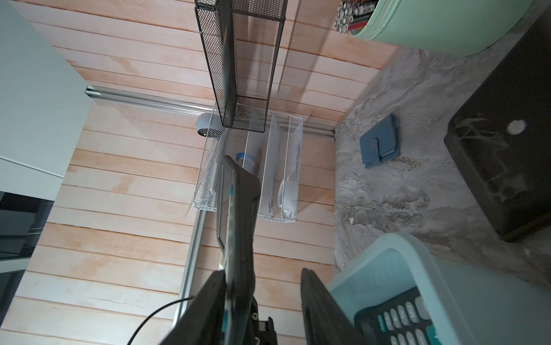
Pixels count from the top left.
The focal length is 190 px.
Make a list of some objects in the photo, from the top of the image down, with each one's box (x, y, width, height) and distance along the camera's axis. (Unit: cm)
mint green container: [353, 0, 180, 56]; 22.7 cm
white wire mesh basket: [192, 107, 111, 116]; 62.3 cm
blue wallet: [360, 114, 40, 54]; 40.6 cm
light blue plastic bin: [327, 232, 224, 113]; 11.5 cm
dark gray calculator: [354, 288, 88, 57]; 19.4 cm

